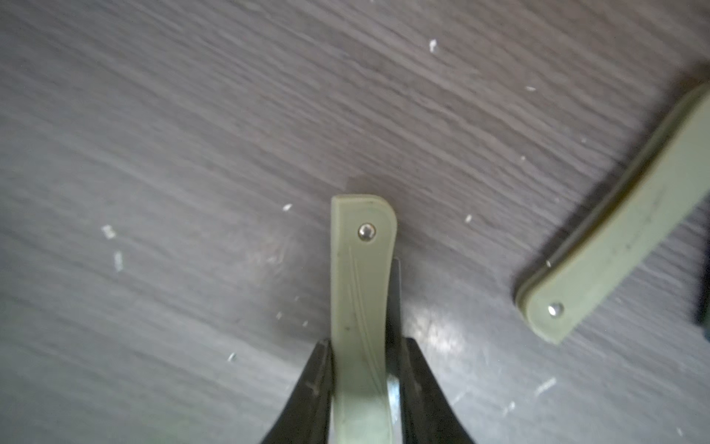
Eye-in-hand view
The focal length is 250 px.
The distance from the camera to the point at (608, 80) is 9 cm.
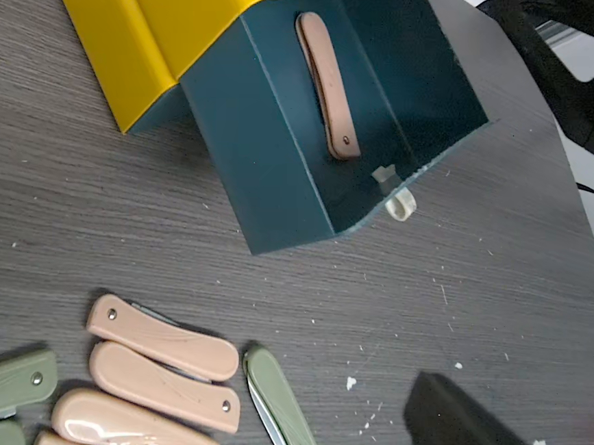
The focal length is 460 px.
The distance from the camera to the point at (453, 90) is 33 cm.
